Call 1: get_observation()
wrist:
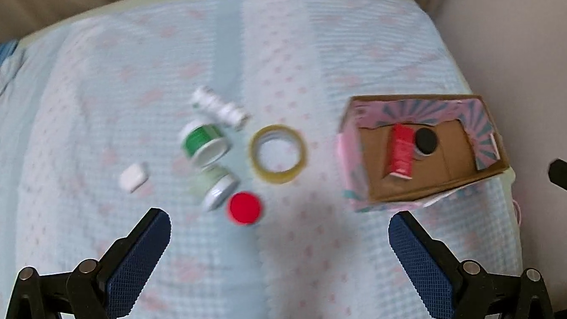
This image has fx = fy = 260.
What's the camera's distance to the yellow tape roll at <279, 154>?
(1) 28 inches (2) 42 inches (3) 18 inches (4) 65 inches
3

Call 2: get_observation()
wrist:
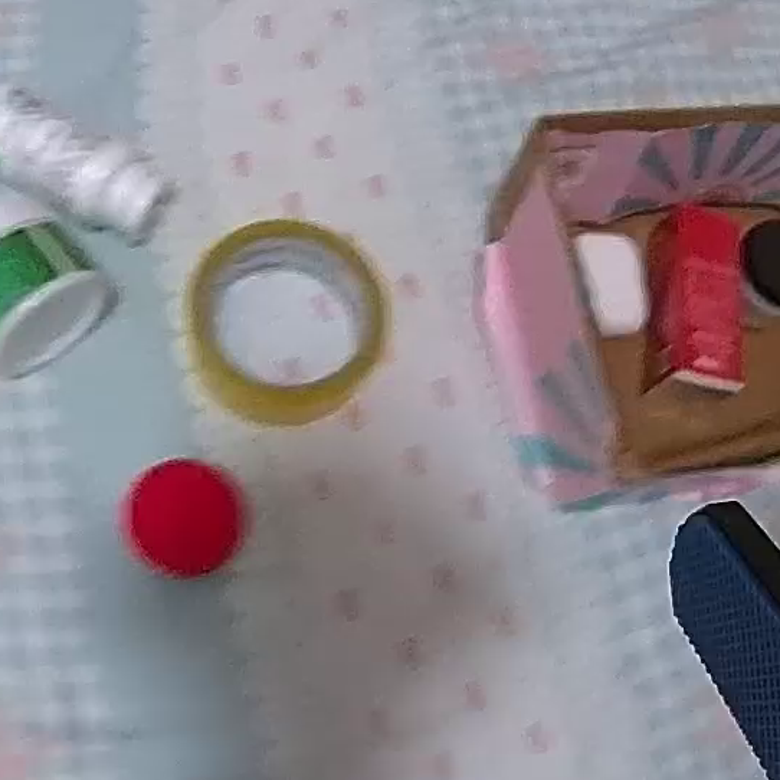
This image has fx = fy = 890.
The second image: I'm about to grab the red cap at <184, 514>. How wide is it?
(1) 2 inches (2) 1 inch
1

